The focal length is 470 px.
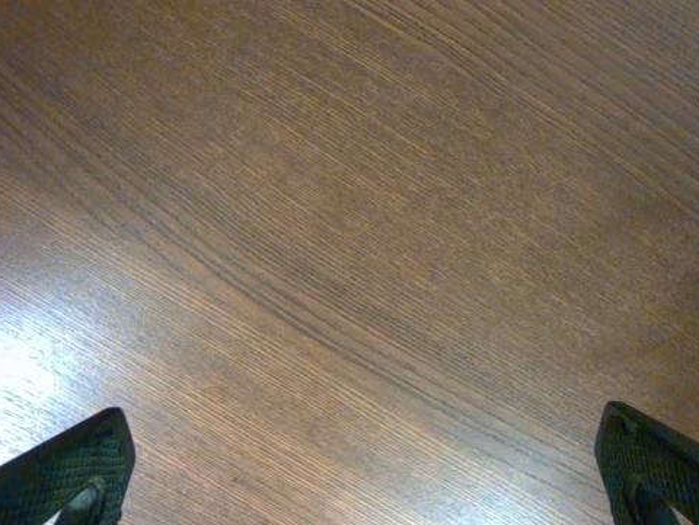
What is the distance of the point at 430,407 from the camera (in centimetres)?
26.1

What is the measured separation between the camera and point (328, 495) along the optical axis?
0.888ft

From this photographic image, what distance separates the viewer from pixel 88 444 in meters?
0.082

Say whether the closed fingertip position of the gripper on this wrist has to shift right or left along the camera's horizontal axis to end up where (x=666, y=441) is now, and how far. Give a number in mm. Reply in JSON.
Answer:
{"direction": "right", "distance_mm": 49}

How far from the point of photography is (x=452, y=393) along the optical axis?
0.851ft

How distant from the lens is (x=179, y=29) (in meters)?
0.249

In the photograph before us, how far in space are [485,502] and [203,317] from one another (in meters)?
0.191

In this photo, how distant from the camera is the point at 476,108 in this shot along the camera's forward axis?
0.243m

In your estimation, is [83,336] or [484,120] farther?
[83,336]

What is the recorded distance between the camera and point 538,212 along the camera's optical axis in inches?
9.69

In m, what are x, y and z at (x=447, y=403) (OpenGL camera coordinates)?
(0.055, -0.078, -0.260)

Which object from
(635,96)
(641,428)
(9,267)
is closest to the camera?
(641,428)

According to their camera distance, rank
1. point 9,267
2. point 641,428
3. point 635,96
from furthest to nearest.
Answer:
point 9,267 → point 635,96 → point 641,428

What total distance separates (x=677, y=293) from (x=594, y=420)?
0.082m

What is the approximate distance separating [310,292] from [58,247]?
0.142 metres

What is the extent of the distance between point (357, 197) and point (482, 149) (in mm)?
70

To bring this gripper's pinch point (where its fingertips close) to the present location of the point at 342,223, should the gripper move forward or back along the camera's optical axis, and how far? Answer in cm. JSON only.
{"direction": "forward", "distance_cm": 15.8}

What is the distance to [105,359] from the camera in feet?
0.888

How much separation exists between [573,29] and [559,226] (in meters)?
0.101

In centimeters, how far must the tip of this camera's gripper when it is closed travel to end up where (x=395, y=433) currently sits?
18.2

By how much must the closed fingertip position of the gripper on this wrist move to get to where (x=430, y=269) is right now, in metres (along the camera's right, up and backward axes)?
(0.041, 0.030, -0.158)

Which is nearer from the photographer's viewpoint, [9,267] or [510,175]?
[510,175]

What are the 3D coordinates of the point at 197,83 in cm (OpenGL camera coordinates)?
(-8.0, 9.4, -25.1)

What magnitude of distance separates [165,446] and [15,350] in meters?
0.101

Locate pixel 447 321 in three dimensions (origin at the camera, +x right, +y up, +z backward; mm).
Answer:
(54, -32, -255)

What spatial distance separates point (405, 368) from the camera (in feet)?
0.852

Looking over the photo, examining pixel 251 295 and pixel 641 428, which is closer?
pixel 641 428
